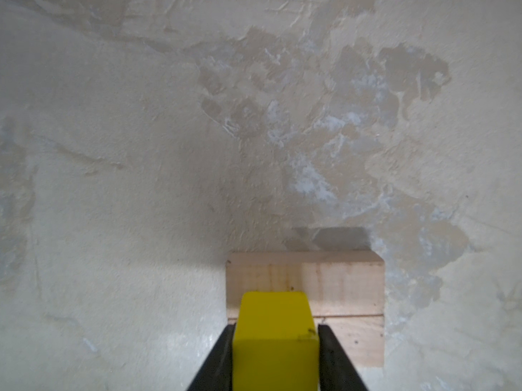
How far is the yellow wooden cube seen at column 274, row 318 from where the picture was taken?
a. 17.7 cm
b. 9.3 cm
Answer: b. 9.3 cm
